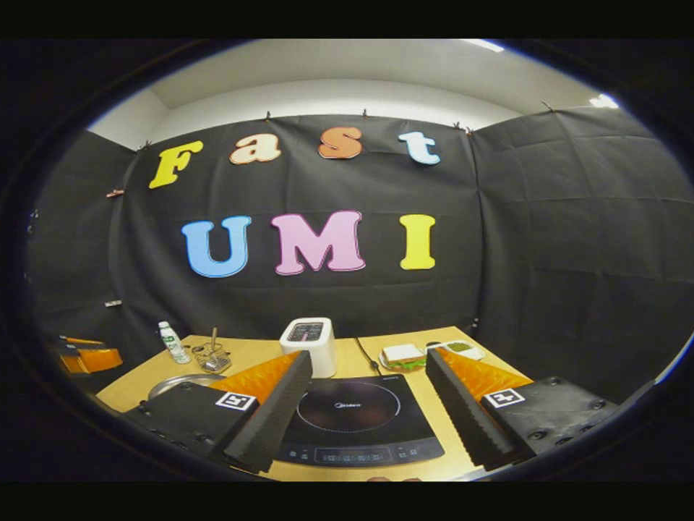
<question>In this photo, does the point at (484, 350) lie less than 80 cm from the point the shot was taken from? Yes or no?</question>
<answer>Yes</answer>
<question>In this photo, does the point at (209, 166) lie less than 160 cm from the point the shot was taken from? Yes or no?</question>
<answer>Yes</answer>
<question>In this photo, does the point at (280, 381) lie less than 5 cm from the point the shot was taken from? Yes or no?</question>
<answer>No</answer>
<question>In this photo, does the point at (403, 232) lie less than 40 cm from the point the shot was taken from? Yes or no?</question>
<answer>No</answer>
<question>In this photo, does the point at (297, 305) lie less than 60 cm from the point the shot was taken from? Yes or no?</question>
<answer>No</answer>
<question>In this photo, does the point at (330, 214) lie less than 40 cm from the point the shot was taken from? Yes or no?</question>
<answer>No</answer>
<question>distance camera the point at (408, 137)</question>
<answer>85.3 cm</answer>
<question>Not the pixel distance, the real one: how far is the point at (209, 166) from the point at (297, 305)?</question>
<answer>88.2 cm</answer>
